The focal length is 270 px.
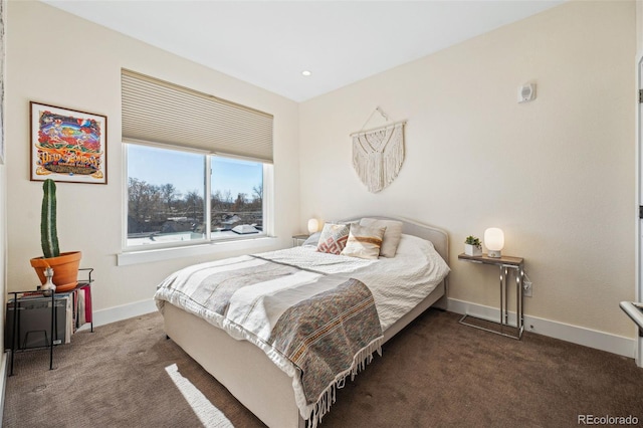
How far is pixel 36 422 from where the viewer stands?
1.43 meters

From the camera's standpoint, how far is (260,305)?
1.48 metres

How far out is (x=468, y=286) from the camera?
111 inches

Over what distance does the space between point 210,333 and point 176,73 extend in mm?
2794

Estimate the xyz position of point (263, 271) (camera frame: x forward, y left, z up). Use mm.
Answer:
(2107, 445, -445)

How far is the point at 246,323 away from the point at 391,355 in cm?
120

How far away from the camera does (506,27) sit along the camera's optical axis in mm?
2549

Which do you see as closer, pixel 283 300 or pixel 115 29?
pixel 283 300

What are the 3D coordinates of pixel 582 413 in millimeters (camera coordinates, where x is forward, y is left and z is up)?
(1468, -1398, -1069)

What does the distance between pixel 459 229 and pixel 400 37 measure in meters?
2.04

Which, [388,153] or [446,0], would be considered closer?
[446,0]

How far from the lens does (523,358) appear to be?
2014 millimetres

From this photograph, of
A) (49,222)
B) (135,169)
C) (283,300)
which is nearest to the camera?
(283,300)

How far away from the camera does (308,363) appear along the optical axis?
4.11 ft

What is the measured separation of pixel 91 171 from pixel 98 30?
131 cm

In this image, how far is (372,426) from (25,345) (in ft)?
7.82

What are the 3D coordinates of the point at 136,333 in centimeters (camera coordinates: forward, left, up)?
(243, 164, -106)

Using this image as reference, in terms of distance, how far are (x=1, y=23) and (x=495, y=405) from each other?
3.75m

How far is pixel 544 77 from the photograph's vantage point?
2.37m

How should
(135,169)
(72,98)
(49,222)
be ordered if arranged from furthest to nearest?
(135,169)
(72,98)
(49,222)

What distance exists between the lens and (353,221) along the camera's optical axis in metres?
3.55

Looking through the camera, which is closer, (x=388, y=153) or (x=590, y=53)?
(x=590, y=53)

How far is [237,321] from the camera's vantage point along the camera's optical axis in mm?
1508
